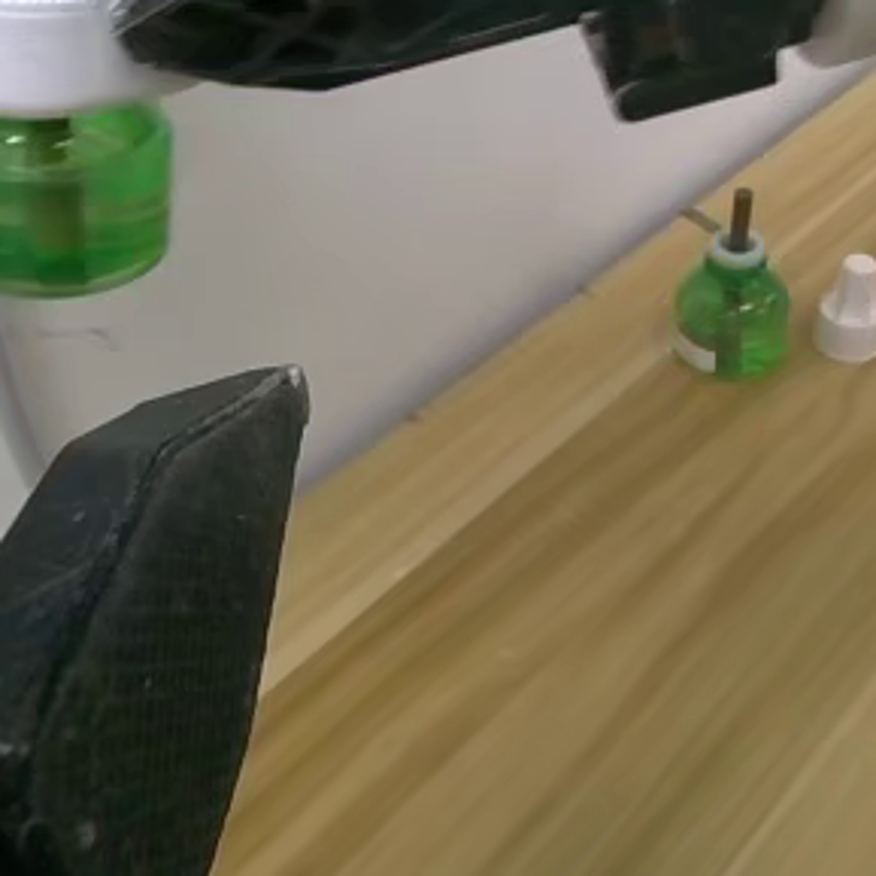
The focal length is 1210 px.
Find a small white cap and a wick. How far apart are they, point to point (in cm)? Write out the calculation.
Small white cap: at (856, 307), depth: about 48.4 cm
Wick: at (732, 313), depth: about 46.8 cm
Offset in the image plane: about 5.2 cm
Depth offset = 48.4 - 46.8 = 1.6 cm
Straight-line distance = sqrt(offset in the image plane^2 + depth offset^2) = sqrt(5.2^2 + 1.6^2) = 5.4 cm
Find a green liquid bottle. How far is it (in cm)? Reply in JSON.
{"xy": [40, 198], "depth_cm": 20.3}
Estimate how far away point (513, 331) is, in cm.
50.7
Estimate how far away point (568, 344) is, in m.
0.507
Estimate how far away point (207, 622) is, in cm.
7.8
